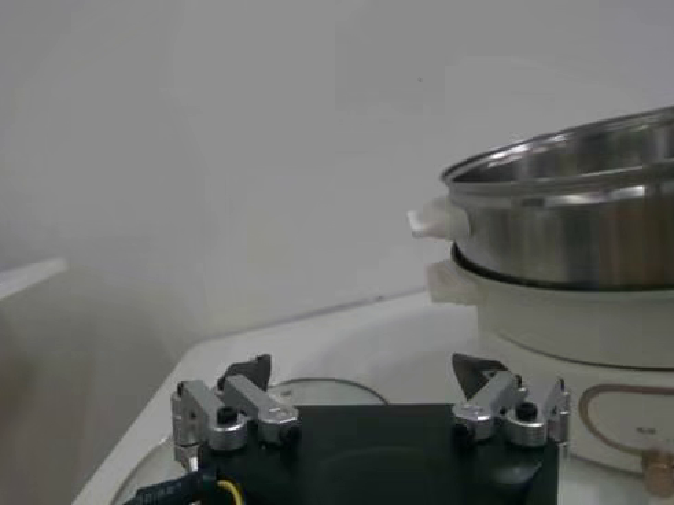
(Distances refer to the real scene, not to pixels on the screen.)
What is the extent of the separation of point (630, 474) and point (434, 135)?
50.8 centimetres

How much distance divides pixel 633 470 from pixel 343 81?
578 mm

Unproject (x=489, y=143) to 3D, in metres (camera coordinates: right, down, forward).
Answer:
(0.233, -0.167, 0.690)

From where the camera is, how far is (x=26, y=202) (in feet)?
2.35

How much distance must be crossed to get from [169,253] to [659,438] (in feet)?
2.20

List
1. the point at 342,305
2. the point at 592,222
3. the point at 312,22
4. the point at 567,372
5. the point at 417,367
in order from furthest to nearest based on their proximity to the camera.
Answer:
the point at 342,305
the point at 312,22
the point at 417,367
the point at 567,372
the point at 592,222

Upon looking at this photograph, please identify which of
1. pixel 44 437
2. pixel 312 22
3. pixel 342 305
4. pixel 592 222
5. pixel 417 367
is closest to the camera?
pixel 592 222

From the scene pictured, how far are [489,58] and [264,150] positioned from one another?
360 millimetres

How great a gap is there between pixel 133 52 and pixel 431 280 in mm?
563

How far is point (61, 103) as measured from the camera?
2.226 feet

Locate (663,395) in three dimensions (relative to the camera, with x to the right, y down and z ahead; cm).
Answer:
(19.7, 8.6, 26.7)

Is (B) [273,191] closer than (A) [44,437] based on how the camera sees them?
Yes

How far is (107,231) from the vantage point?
727mm

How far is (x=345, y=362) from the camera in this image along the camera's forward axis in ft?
1.89

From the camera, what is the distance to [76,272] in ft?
2.44

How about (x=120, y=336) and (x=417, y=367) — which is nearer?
(x=417, y=367)

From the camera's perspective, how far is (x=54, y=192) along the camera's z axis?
71.1cm

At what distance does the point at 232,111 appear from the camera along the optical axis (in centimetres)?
68.1

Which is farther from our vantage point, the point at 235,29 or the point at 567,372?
the point at 235,29

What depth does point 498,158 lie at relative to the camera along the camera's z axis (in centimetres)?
46.6

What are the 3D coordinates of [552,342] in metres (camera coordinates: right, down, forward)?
(0.147, 0.061, 0.304)

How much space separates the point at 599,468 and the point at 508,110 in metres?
0.52

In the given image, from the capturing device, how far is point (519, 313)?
1.037 feet
